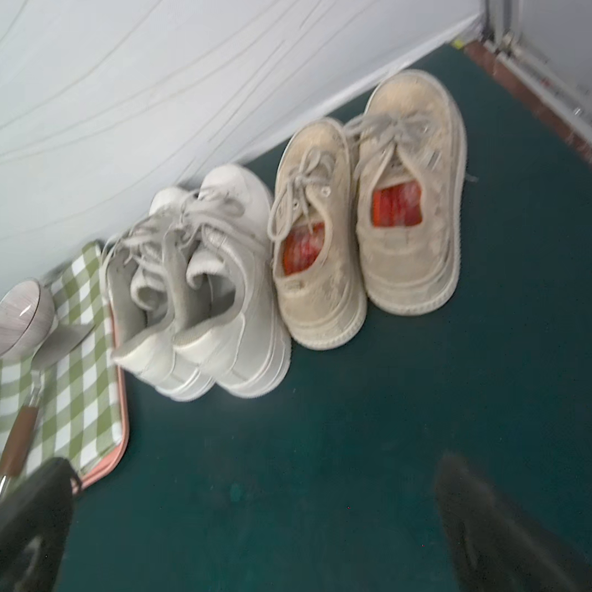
Question: left or right to line up w/ the beige shoes at (328, 287)?
Answer: right

Question: how far is the white shoes at (224, 333) in front of gripper along the direction its pointing
Measure in millimetres.
Answer: 183

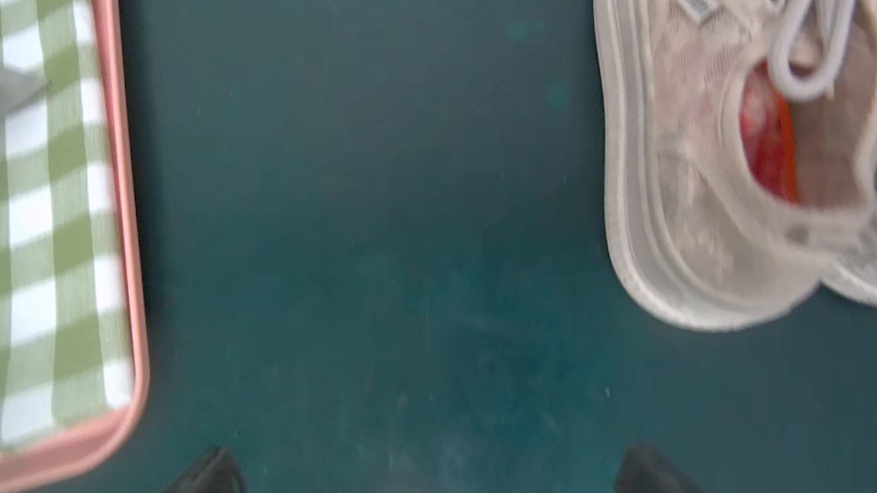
Question: left or right to line up w/ the pink tray at (127, 176)?
Answer: left

Question: how far is the pink tray at (127, 176) in front of gripper along the direction its pointing
Measure in millimetres.
Answer: 155

